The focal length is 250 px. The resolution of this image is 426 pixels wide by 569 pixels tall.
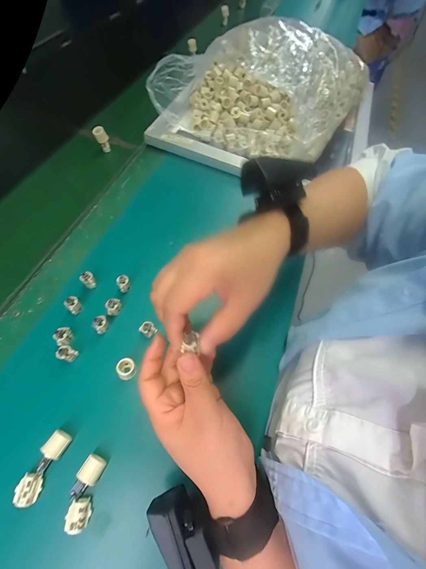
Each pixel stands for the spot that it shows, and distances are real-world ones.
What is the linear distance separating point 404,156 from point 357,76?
1.302ft

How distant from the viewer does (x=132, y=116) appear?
0.667m

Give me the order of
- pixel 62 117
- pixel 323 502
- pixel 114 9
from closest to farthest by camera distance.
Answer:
pixel 323 502 → pixel 62 117 → pixel 114 9

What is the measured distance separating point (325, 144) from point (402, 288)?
15.59 inches

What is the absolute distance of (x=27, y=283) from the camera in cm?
33.8

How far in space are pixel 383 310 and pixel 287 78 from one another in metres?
0.371

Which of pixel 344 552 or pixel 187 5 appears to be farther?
pixel 187 5

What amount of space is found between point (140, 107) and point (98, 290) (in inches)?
22.48

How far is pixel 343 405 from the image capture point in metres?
0.190

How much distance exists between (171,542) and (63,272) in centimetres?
31.9

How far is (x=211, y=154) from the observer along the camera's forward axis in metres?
0.462

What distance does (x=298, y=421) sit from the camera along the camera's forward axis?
0.654 feet

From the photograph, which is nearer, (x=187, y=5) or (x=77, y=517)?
(x=77, y=517)

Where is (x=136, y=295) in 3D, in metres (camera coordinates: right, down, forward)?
(-0.110, 0.016, 0.358)

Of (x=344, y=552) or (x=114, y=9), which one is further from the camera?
(x=114, y=9)

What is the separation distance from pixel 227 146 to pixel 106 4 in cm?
75.3

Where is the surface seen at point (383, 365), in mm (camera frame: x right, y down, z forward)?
(118, 56, 172)

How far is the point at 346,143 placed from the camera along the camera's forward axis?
54.7 cm

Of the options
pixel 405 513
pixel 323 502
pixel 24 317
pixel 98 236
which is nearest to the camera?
pixel 405 513

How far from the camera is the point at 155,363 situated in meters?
0.221

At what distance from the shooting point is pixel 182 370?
0.202 m

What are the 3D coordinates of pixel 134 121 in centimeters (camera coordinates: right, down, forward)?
(-21.3, -44.0, 67.4)

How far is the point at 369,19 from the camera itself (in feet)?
4.860
